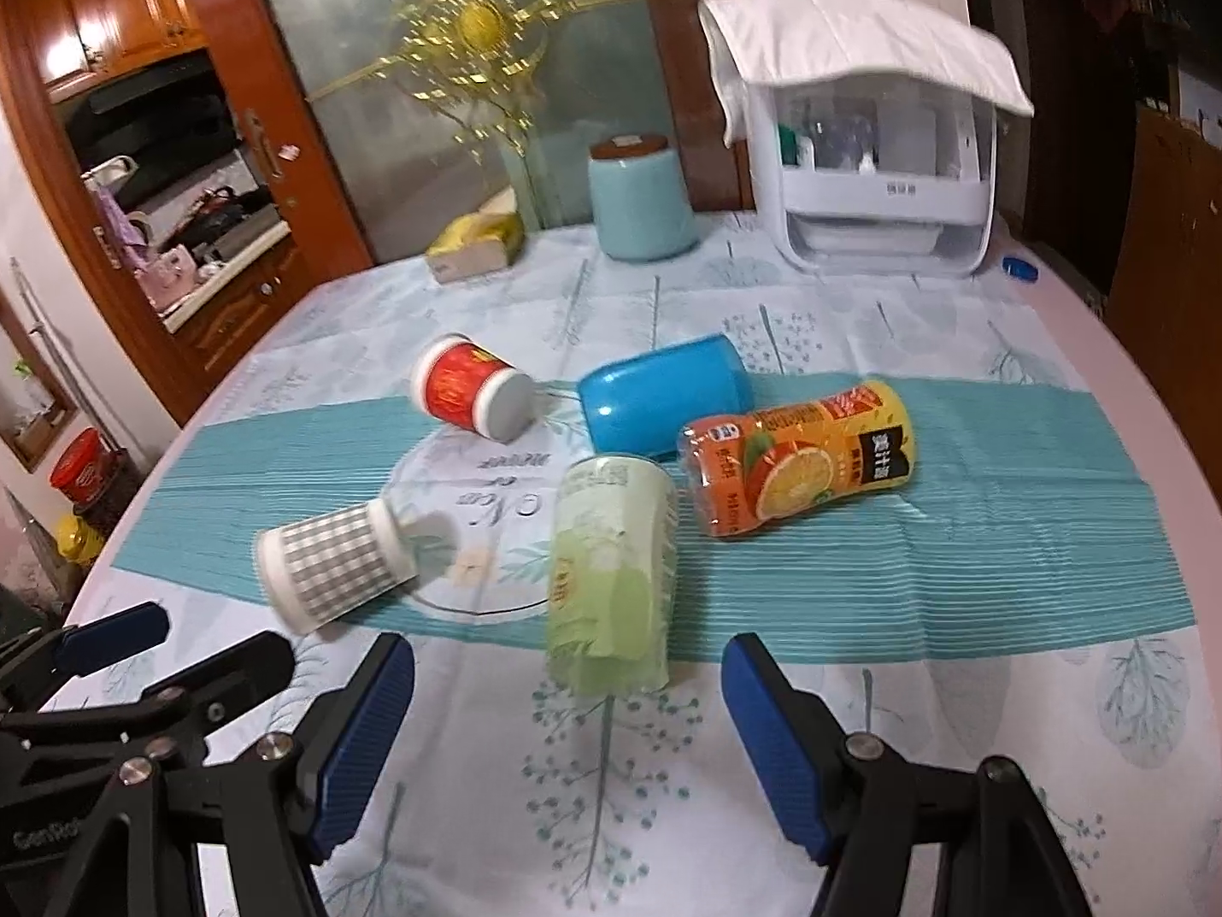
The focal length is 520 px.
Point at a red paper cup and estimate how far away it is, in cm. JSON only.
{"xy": [471, 388], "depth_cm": 35.1}
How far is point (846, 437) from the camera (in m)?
0.240
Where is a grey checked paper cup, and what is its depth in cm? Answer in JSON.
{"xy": [334, 567], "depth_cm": 27.3}
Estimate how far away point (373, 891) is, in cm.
19.2
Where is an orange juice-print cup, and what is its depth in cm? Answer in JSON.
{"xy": [801, 455], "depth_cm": 24.2}
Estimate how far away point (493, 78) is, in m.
0.528
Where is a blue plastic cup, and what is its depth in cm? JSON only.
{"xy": [665, 404], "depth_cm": 30.0}
